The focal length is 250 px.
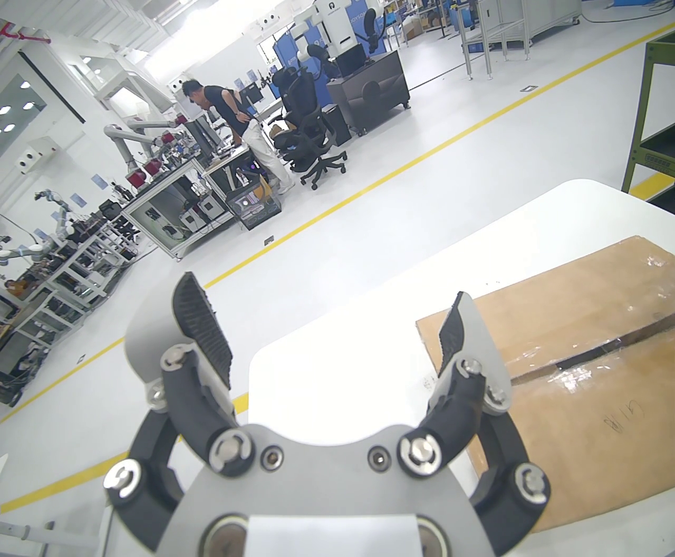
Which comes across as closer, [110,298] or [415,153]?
[415,153]

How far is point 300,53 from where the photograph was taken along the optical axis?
2.94 meters

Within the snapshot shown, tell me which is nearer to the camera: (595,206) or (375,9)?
(595,206)

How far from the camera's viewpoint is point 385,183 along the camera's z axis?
2.22 m

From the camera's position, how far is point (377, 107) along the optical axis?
3141mm

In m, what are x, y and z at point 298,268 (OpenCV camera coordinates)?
(-0.227, -0.100, 1.968)

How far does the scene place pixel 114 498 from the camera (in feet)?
0.20

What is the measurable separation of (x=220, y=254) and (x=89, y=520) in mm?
2323

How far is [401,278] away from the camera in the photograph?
636mm

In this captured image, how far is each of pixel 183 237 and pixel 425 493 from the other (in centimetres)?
372.2

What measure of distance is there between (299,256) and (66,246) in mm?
4097

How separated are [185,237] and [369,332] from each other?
10.963 ft

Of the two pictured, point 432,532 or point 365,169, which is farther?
point 365,169

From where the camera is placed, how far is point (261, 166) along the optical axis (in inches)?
125.94

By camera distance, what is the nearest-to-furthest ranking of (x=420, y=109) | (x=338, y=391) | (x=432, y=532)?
1. (x=432, y=532)
2. (x=338, y=391)
3. (x=420, y=109)

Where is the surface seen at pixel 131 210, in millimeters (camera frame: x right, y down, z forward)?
(-2306, -830, 2842)

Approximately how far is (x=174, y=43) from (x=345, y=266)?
5919 mm

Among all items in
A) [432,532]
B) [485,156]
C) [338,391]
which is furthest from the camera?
[485,156]

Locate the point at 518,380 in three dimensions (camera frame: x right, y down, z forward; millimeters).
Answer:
(208, 108, 265)

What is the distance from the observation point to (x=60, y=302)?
3577 mm

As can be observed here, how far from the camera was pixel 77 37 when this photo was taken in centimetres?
359.1

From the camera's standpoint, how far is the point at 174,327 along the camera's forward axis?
84 mm

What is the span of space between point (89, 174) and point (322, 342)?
6.16 meters
